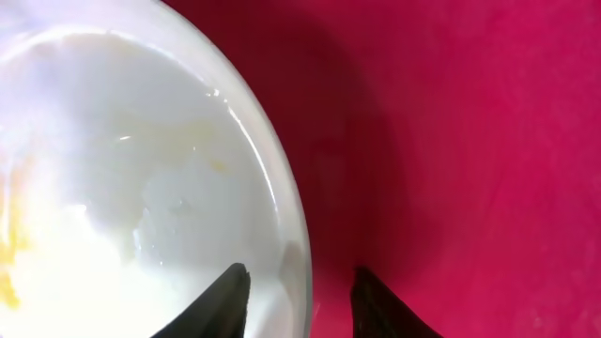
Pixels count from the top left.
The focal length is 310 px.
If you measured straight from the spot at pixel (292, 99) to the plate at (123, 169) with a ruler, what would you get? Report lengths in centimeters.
6.6cm.
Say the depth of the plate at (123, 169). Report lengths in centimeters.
11.0cm.
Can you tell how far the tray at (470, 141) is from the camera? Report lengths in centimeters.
9.5cm.
